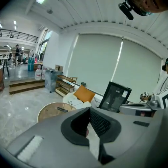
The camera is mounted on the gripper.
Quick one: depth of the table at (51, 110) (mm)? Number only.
702
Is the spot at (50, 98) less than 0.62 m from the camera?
No
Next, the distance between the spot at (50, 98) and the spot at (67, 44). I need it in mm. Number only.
2103
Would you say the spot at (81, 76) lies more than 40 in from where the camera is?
Yes
